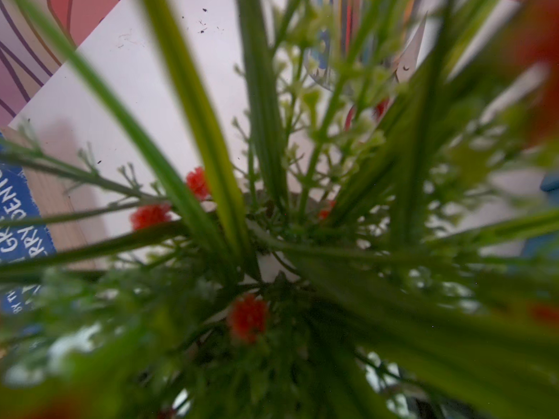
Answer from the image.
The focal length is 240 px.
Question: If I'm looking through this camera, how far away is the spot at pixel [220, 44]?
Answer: 8.7 in

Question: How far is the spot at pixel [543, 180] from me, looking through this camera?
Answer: 7.1 in

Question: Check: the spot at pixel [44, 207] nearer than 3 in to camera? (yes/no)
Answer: no

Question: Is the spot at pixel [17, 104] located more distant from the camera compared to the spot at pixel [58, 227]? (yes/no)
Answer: yes

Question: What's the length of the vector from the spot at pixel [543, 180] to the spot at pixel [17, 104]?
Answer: 18.8 in

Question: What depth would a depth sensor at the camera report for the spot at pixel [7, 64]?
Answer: 8.6 in

